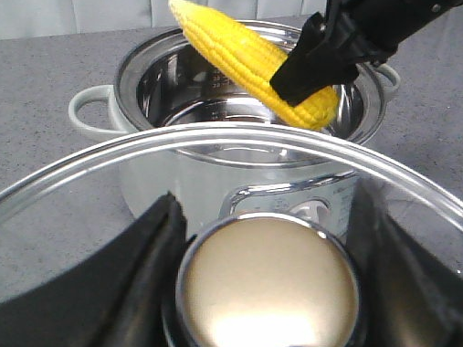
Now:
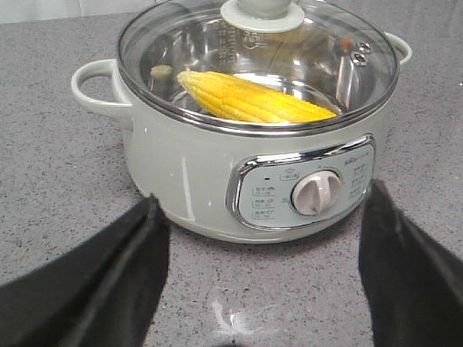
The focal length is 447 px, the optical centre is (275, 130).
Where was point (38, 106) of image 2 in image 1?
[34, 125]
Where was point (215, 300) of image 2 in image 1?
hidden
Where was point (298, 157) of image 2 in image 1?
[288, 187]
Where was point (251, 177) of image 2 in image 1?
[243, 206]
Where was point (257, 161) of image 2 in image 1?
[249, 190]
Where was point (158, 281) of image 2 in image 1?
on the gripper
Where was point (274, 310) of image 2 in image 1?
hidden
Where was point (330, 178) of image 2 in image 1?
[318, 208]
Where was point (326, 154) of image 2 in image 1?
[315, 184]
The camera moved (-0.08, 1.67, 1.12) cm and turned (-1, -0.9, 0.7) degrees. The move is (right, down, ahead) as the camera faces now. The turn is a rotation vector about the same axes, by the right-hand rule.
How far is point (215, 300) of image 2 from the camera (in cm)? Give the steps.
Same point in image 1: hidden, so can't triangulate
Depth ≈ 34.6 cm
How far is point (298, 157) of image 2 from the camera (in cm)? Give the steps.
Same point in image 1: (288, 187)
Lens distortion: small
Without the rotation = (288, 187) rotated by (1, 0.9, -0.7) degrees = (296, 179)
Parallax in y = 179 - 157 = 22 px
Pixels from centre = 179 - 130 = 49 px
Depth = (focal length × move down - pixels from centre × move ahead) / parallax = (447 × 1.67 - 49 × 1.12) / 22 = (746.49 - 54.88) / 22 = 691.61 / 22 = 31.4 cm
